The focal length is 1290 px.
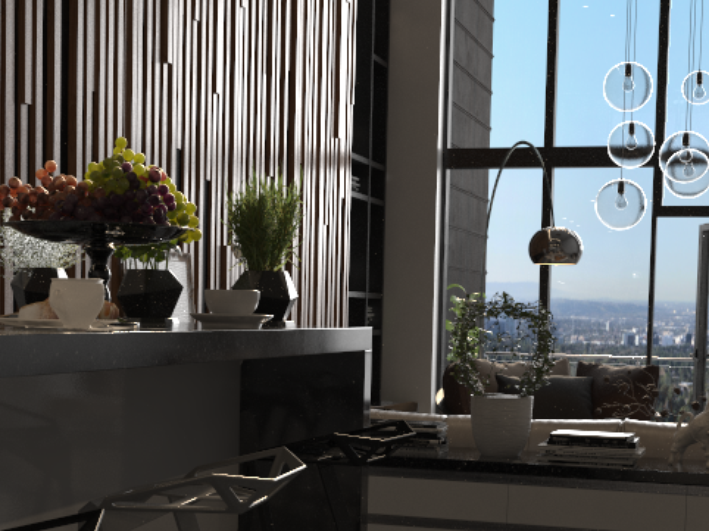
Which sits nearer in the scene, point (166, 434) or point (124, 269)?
point (166, 434)

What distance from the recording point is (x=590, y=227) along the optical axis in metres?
10.3

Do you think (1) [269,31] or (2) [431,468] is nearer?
(2) [431,468]

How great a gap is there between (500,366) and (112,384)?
6.63 meters

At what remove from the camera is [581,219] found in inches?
406

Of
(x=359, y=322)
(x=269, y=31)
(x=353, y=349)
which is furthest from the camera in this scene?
(x=359, y=322)

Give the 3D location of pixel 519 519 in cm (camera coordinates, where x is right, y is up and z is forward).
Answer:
(55, -84, 420)

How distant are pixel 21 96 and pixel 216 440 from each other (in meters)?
2.66

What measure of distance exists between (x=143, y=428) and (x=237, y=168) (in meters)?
4.72

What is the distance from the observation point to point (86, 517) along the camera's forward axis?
1321 mm

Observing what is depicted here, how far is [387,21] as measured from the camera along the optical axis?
34.6ft

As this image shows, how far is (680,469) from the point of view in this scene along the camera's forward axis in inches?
162

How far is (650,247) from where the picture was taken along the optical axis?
10.0 metres

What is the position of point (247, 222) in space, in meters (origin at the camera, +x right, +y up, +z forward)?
(-0.22, 0.09, 2.72)

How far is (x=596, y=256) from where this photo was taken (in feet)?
33.7

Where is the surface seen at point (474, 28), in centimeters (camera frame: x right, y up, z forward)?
(97, 189, 1064)

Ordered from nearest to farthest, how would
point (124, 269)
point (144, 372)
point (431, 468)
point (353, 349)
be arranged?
point (144, 372)
point (353, 349)
point (431, 468)
point (124, 269)

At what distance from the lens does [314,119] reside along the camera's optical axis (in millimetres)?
8290

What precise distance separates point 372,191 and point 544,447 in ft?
20.9

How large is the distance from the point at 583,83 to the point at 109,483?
28.0 feet

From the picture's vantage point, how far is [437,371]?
1050 centimetres

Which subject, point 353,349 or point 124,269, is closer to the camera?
point 353,349

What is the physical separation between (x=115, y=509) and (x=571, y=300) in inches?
350
